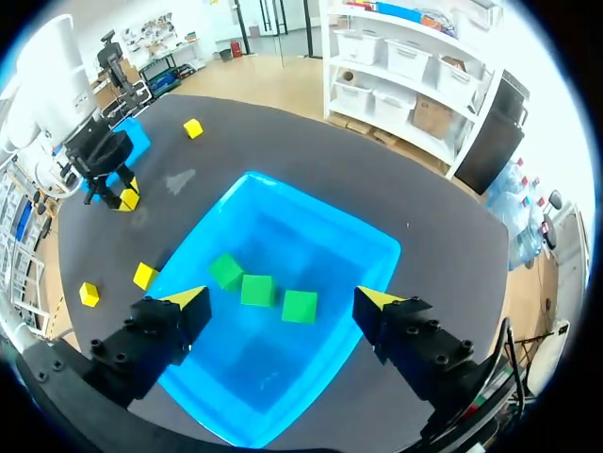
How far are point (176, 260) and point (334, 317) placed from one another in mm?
168

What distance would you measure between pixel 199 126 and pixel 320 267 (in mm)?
377

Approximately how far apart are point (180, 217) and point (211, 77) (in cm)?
332.9

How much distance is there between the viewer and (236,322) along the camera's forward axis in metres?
0.193

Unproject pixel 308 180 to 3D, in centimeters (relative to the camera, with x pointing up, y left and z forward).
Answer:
(5.7, -2.7, 28.1)

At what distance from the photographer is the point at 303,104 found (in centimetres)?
164.7

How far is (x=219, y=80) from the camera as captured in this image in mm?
2283

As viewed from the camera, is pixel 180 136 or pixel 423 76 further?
pixel 423 76

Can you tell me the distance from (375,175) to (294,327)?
23.5 centimetres

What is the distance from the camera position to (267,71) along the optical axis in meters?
2.212

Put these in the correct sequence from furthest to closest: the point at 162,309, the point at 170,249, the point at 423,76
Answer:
the point at 423,76 > the point at 170,249 > the point at 162,309

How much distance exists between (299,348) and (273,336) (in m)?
0.030

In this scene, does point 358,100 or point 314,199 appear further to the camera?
point 358,100

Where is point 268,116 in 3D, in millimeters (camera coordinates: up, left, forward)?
(219, 45, 379)

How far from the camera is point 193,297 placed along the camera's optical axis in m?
0.088

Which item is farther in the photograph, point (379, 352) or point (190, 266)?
point (190, 266)

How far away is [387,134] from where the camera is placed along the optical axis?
4.162ft

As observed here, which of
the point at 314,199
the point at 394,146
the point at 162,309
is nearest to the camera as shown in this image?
the point at 162,309

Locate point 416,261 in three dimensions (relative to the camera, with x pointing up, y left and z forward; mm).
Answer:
(-51, -157, 207)

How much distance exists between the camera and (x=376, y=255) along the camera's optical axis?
0.173m

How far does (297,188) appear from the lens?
277 millimetres

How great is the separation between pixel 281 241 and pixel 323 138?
0.664 ft

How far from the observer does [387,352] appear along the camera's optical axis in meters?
0.063
